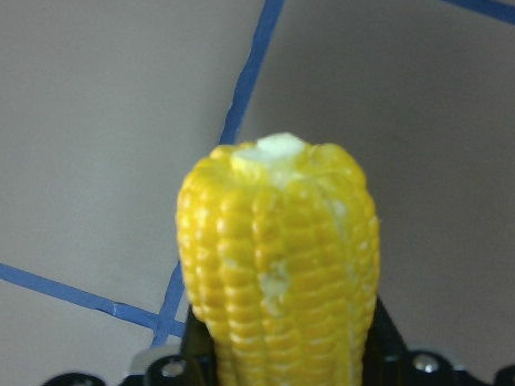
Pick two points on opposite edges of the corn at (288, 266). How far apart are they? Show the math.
Actual size ≈ 5.3 cm
Opposite edges: (182, 266), (378, 266)
Size in the image = 378 − 182 = 196 px
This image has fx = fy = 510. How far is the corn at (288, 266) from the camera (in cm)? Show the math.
Depth = focal length × actual size ÷ size in the image = 510 × 5.3 ÷ 196 = 13.8 cm
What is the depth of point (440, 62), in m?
0.292
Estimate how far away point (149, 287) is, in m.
0.313
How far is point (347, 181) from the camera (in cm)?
13.6
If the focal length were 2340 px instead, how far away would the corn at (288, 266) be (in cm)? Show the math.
Depth = focal length × actual size ÷ size in the image = 2340 × 5.3 ÷ 196 = 63.3 cm
